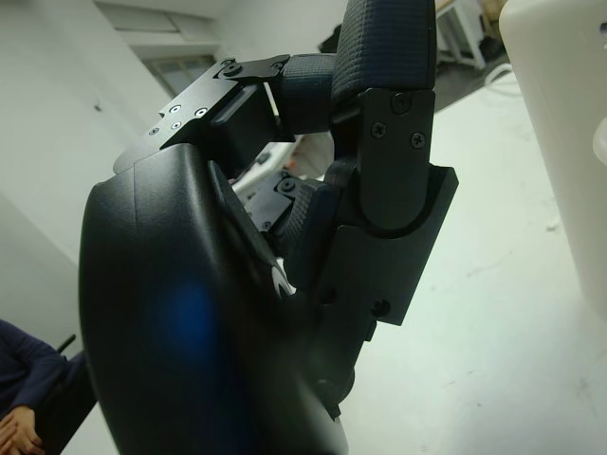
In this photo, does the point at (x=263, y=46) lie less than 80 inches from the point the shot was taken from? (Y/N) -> N.
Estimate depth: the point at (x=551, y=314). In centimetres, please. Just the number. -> 15.6
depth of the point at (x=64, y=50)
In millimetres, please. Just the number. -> 1818
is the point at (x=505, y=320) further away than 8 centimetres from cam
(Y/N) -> Y.
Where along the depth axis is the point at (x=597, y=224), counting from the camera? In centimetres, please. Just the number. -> 10.4
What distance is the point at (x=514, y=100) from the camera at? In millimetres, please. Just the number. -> 371
